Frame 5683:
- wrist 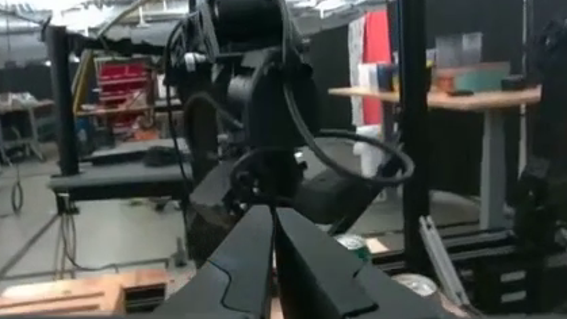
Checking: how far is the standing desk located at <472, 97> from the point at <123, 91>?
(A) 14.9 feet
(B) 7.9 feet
(A)
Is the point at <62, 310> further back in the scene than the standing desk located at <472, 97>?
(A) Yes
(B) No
(B)
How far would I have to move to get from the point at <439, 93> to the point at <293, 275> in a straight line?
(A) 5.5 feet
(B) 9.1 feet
(B)
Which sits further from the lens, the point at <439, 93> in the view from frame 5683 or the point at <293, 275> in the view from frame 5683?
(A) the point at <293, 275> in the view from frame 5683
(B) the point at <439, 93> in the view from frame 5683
(B)
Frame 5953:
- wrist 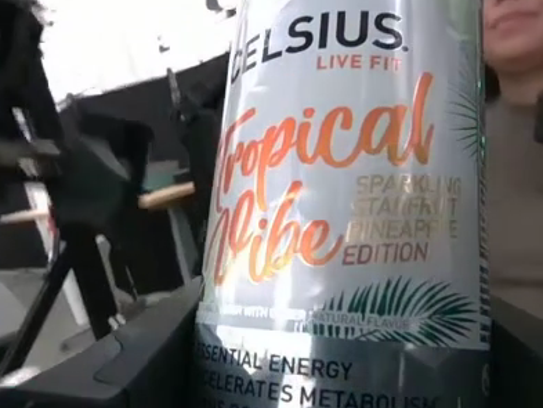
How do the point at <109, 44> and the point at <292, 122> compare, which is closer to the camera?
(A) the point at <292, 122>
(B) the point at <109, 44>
(A)
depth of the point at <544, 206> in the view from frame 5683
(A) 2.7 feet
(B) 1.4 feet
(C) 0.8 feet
(A)
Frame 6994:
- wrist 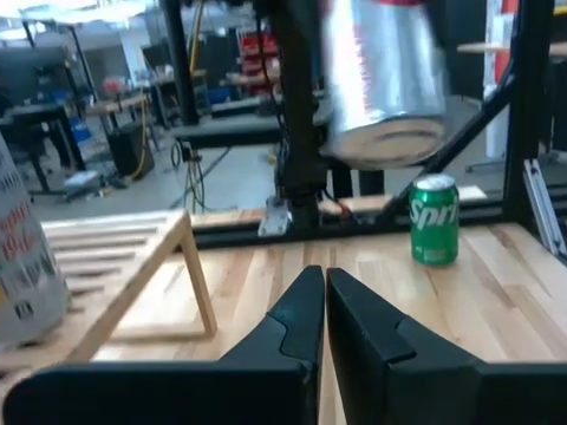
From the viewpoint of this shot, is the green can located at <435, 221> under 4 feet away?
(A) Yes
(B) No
(A)
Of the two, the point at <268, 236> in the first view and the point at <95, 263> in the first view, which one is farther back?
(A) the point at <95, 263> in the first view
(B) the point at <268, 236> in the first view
(A)
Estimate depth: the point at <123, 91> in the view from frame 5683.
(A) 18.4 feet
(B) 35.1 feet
(A)
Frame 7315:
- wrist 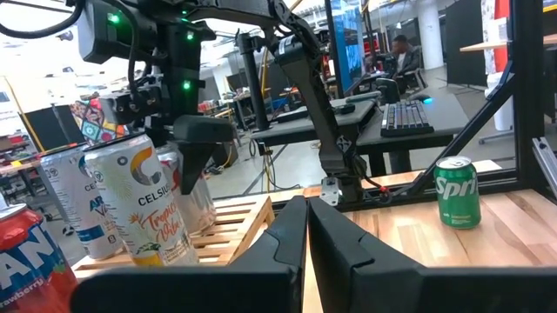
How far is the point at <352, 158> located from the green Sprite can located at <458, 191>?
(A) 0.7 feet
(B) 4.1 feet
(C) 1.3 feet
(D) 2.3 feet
(A)
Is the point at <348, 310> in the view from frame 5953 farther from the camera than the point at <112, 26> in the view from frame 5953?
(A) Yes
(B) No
(B)
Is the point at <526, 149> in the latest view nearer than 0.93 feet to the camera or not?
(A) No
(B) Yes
(A)
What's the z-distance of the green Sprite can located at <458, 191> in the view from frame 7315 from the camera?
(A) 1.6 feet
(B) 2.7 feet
(A)
